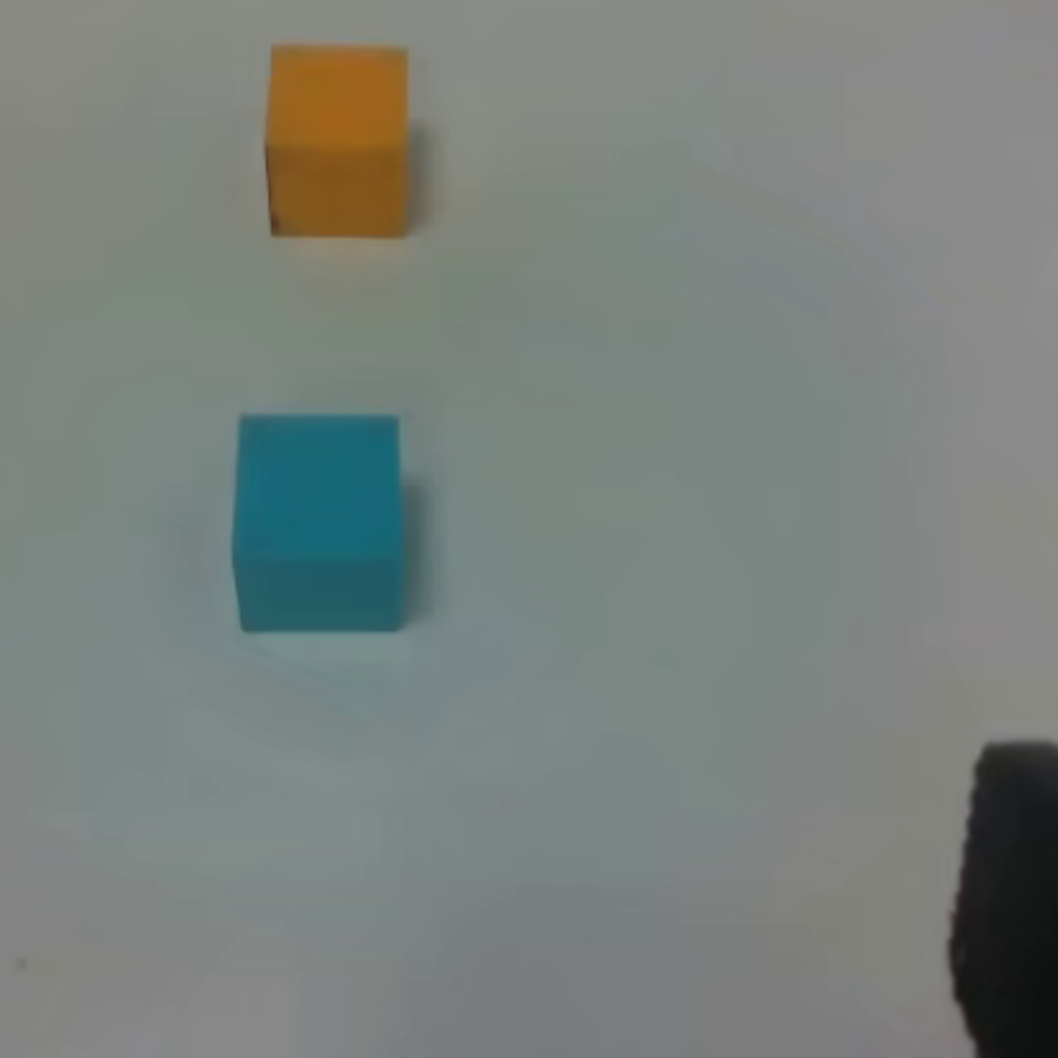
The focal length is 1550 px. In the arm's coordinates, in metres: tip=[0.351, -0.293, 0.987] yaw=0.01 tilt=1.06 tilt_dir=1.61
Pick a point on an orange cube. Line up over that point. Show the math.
Orange cube: at (341, 139)
Spot straight below the gripper: below the picture
Gap right in the picture ≈ -0.004 m
Gap up in the picture ≈ 0.299 m
Picture right, in the arm's axes = (cos(yaw), sin(yaw)) = (cos(0.01), sin(0.01)) = (1.000, 0.010)
Picture up, in the arm's axes = (-sin(yaw), cos(yaw)) = (-0.010, 1.000)
Move = gap right × picture right + gap up × picture up = -0.004 × (1.000, 0.010) + 0.299 × (-0.010, 1.000) = (-0.007, 0.299) m
Goal = tip + move = (0.351, -0.293) + (-0.007, 0.299) = (0.344, 0.006) m
Distance to move = √((-0.007)² + 0.299²) = 0.299 m
Lined up before the move (within 0.02 m)? 0.299 ≥ 0.02, so no
